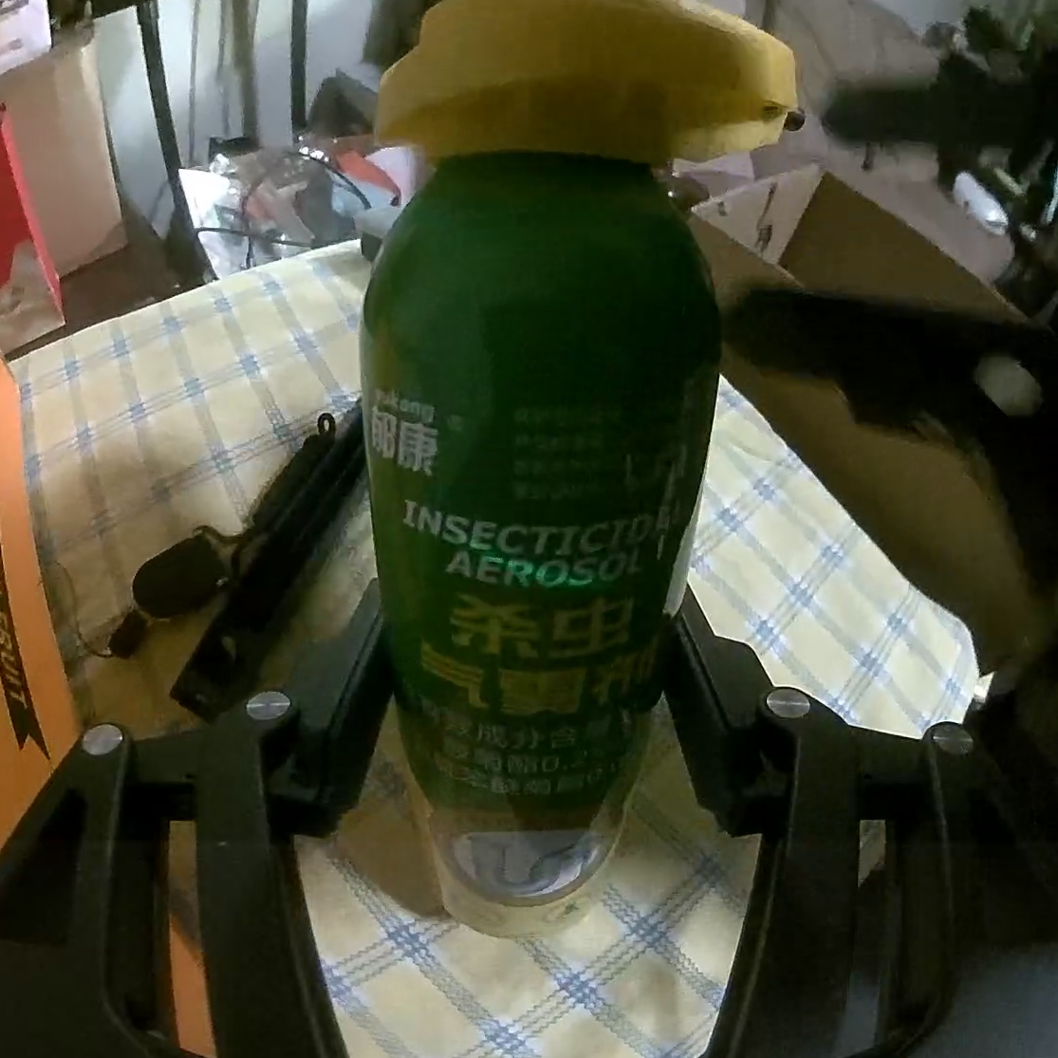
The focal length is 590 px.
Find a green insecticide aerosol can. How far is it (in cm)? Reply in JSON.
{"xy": [539, 439], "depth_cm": 6.9}
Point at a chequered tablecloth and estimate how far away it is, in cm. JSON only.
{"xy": [169, 382], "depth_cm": 23.5}
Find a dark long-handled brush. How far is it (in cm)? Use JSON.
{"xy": [273, 553], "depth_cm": 18.5}
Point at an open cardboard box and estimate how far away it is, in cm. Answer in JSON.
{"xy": [862, 278], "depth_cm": 45.7}
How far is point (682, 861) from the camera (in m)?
0.154
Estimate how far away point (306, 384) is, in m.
0.250
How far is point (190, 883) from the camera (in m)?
0.121
